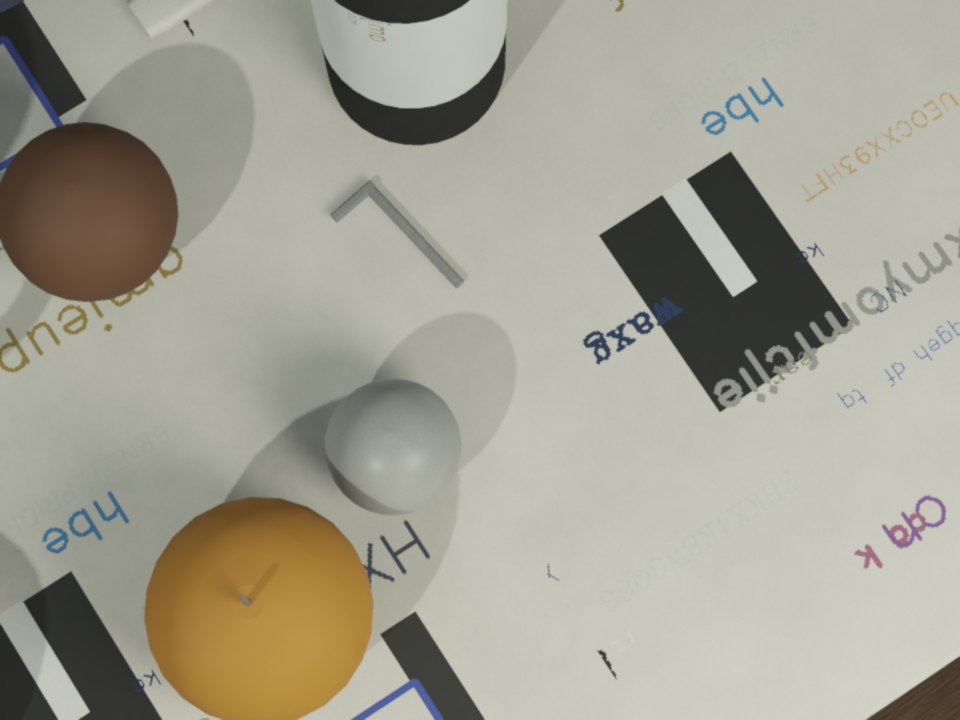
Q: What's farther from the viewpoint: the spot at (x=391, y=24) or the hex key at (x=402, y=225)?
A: the hex key at (x=402, y=225)
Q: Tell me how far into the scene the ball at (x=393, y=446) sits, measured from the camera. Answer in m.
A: 0.642 m
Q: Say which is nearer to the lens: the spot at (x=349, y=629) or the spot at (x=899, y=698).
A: the spot at (x=349, y=629)
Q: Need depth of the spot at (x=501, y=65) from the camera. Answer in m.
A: 0.688 m
